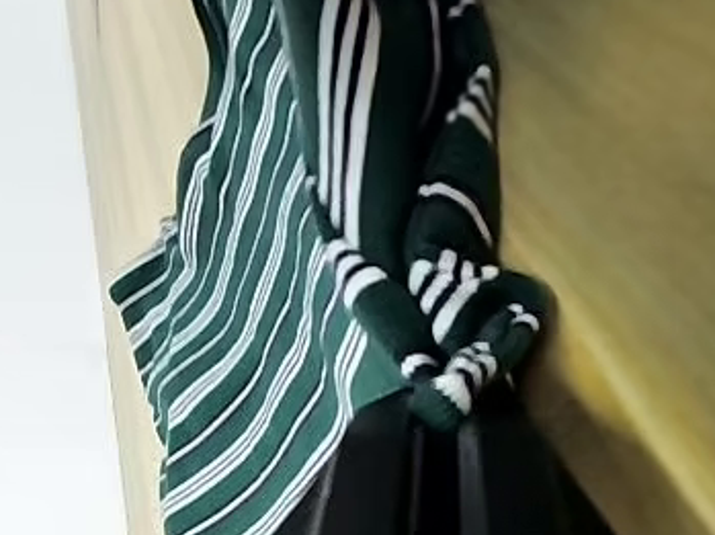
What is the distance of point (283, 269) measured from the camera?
0.581ft

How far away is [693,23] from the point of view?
0.080 metres

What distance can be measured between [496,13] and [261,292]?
10.5 centimetres

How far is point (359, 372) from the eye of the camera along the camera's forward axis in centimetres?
11.2

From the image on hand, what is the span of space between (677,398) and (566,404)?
0.016 metres

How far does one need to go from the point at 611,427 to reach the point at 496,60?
0.063m

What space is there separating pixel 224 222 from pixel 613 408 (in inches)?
6.25

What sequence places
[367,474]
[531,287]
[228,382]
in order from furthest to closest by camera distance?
[228,382]
[531,287]
[367,474]

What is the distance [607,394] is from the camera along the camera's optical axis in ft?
0.275

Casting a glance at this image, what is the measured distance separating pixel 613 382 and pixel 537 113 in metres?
0.044

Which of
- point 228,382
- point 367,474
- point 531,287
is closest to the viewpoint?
point 367,474

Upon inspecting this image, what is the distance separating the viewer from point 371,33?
0.336 ft

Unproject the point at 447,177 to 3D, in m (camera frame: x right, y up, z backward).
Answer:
(0.014, 0.014, -0.097)

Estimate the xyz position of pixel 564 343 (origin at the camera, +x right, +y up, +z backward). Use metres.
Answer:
(0.030, -0.011, -0.088)

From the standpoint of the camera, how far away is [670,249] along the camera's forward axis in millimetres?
79

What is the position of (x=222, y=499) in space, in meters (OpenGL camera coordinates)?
(-0.041, -0.070, -0.186)

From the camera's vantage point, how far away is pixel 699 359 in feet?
0.246

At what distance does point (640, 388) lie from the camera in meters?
0.080

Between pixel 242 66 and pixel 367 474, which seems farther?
pixel 242 66

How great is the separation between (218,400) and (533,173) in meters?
0.138

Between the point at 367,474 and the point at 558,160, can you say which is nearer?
the point at 367,474

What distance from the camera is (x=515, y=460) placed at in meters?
0.070
